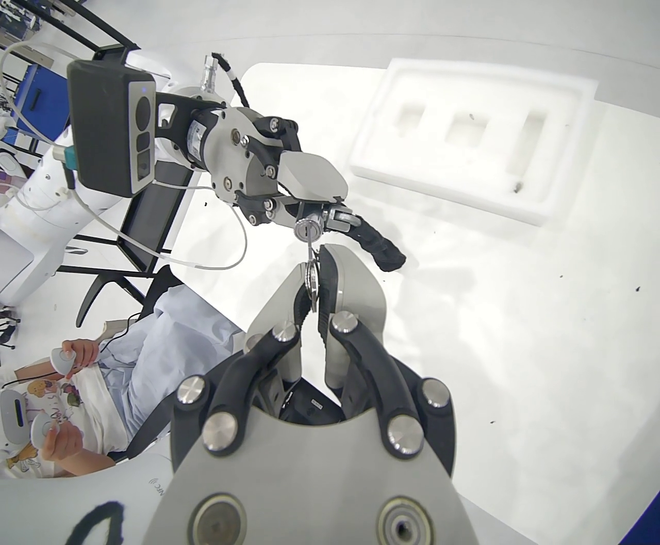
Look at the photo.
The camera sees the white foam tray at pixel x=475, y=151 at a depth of 0.357 m.
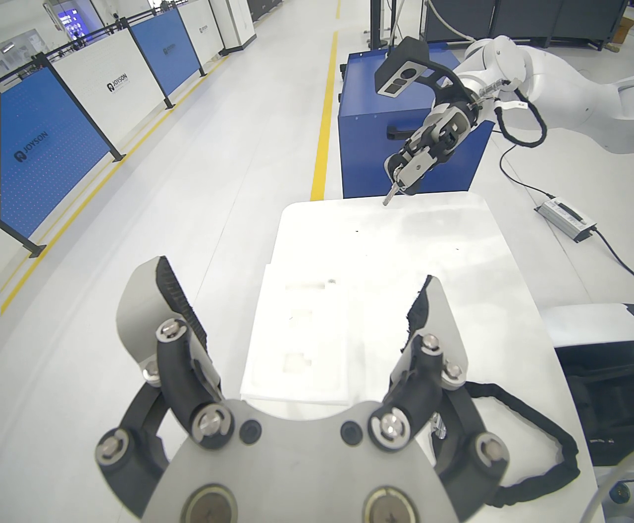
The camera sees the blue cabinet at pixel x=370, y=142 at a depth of 0.681 m.
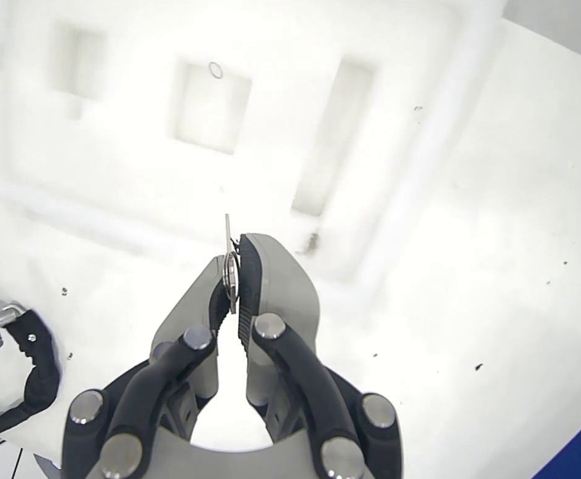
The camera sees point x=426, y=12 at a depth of 0.168 m.
